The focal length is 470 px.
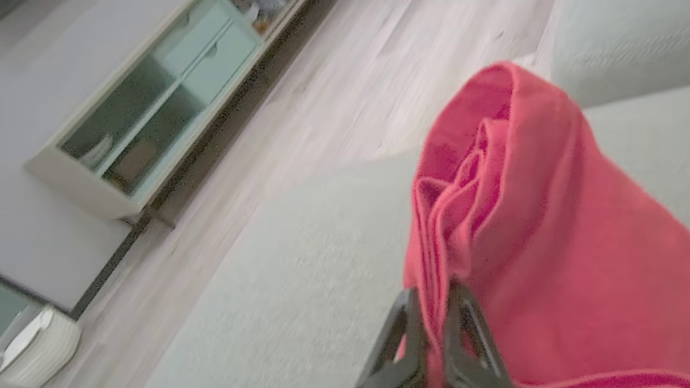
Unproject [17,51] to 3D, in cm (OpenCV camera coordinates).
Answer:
(-121.0, -52.2, 205.6)

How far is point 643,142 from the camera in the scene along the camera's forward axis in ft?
0.871

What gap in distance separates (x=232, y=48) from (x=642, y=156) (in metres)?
2.240

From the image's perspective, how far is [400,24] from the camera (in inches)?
75.35

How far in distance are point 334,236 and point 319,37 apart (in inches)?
88.25

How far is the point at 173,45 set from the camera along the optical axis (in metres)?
2.143

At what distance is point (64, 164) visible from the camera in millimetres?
1919

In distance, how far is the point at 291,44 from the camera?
9.266 feet

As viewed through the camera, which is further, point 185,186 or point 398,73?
point 185,186

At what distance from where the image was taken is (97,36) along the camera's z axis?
7.376 ft

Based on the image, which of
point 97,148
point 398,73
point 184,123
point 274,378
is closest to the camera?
point 274,378

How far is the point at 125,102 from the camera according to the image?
7.008 ft

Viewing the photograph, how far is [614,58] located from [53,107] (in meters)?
2.183

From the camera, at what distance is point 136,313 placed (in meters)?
1.712

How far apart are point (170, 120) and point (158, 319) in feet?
3.179

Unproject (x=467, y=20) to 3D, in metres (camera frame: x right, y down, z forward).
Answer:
(0.389, -0.544, 1.531)

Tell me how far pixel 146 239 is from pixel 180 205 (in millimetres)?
197

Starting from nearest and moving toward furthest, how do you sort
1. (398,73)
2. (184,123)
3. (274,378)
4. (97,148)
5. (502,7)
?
(274,378)
(502,7)
(398,73)
(97,148)
(184,123)

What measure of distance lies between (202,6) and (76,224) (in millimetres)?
1039

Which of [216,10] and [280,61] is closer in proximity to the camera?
[216,10]

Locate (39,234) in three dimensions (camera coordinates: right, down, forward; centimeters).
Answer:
(-116.3, 16.7, 201.5)

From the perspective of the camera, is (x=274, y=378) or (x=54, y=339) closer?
(x=274, y=378)

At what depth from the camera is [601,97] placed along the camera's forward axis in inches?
16.99
